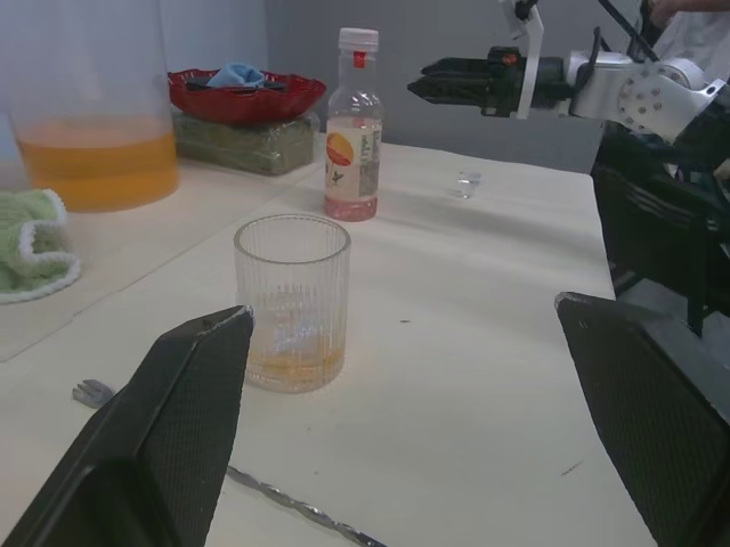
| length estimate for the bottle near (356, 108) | 8 inches |
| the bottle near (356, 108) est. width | 2 inches |
